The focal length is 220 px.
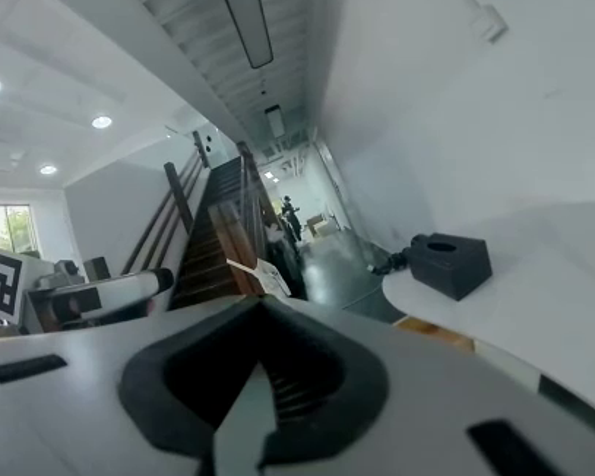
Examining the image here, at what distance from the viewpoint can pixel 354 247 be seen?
12.554 ft

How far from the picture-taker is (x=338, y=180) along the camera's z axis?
3.751m

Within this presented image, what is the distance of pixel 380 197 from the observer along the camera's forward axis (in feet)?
7.225

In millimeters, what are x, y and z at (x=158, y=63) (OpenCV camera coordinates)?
(-953, -1195, 1044)

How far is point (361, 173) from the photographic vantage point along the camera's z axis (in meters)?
2.395

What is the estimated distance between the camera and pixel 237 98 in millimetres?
2317

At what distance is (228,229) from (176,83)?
4.229ft

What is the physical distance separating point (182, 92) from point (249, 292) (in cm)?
171.8

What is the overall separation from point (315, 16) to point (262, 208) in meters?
2.601

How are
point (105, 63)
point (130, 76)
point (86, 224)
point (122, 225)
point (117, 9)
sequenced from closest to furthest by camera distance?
1. point (117, 9)
2. point (86, 224)
3. point (122, 225)
4. point (105, 63)
5. point (130, 76)

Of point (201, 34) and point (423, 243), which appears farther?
point (201, 34)

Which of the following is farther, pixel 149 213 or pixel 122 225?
pixel 149 213

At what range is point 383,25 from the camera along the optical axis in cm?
76.4

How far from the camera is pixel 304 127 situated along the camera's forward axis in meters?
4.006

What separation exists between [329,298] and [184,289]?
5.572 feet

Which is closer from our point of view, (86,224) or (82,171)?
(86,224)

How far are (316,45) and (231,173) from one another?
3609mm

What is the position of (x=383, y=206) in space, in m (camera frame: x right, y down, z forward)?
(0.890, -0.300, 2.239)

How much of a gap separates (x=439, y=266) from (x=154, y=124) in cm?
761.5

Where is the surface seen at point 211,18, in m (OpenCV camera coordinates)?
(-0.574, -1.554, 1.015)

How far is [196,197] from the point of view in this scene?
411.7 centimetres

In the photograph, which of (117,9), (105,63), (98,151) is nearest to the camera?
(117,9)

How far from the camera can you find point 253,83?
2.142 meters
